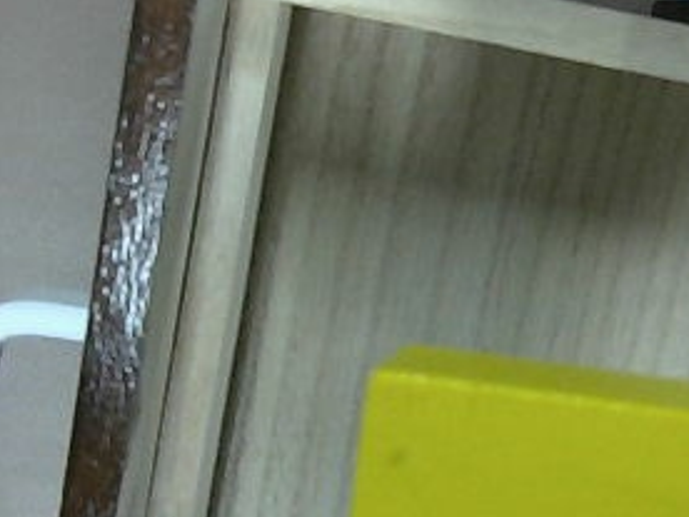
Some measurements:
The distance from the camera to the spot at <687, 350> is 262 millimetres.
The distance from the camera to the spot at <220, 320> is 225 millimetres.
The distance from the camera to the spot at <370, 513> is 125 millimetres.
